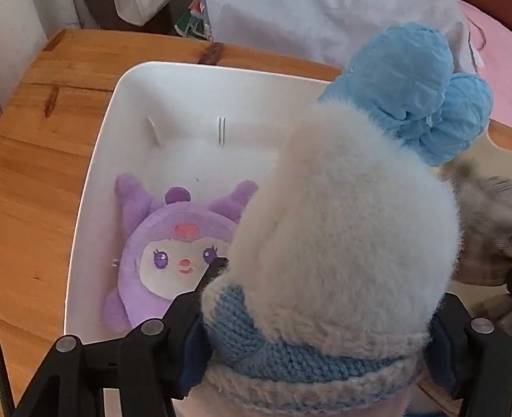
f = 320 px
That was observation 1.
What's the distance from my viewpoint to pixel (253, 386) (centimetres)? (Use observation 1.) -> 8 cm
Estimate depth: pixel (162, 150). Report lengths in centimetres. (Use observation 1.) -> 24 cm
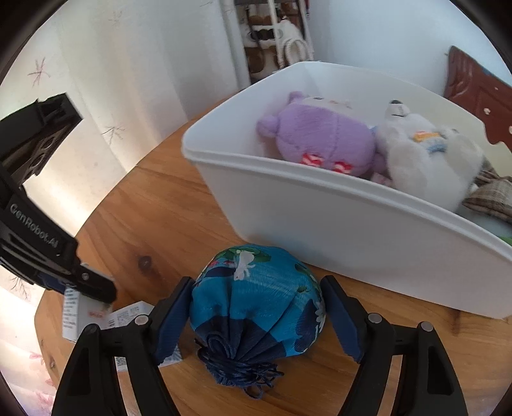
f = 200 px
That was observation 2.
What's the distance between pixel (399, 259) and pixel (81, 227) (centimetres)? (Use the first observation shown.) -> 16 cm
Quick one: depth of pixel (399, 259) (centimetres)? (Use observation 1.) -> 7 cm
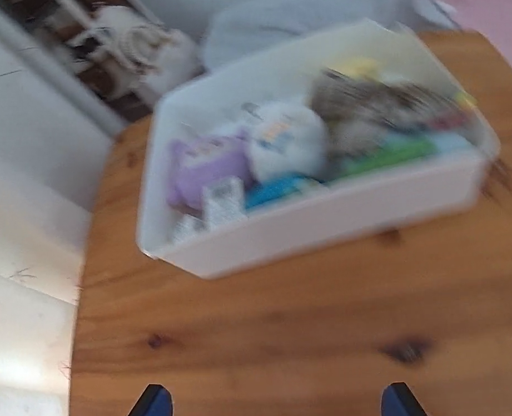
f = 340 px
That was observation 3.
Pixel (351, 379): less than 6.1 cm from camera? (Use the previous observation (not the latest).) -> Nope
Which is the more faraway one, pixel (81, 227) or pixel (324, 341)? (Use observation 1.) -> Pixel (81, 227)
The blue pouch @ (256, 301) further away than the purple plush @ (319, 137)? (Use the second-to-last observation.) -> Nope
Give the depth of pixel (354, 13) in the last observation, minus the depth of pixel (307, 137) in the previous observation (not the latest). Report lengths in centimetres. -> 49 cm
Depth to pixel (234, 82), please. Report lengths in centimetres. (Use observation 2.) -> 39 cm
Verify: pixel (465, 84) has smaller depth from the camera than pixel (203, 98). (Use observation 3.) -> Yep
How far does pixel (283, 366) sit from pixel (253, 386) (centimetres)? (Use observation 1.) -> 1 cm
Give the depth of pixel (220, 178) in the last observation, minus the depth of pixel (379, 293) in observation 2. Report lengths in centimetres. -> 23 cm
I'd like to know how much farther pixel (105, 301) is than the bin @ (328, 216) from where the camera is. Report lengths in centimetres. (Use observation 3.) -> 12 cm
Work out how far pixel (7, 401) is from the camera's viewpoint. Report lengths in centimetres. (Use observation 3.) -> 31 cm
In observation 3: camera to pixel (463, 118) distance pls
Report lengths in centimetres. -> 24 cm
